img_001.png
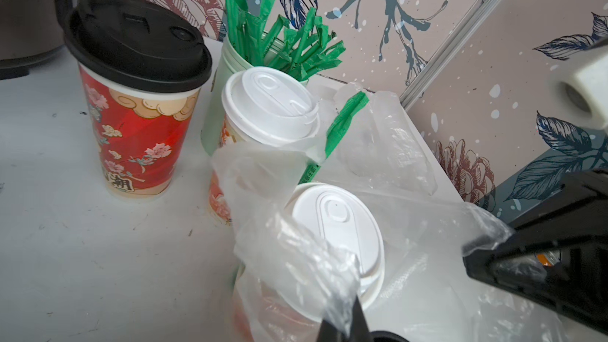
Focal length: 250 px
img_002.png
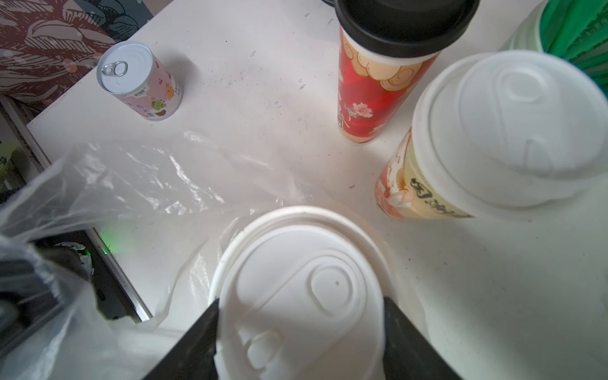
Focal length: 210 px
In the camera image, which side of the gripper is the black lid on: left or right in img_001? left
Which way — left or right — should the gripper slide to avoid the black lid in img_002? left
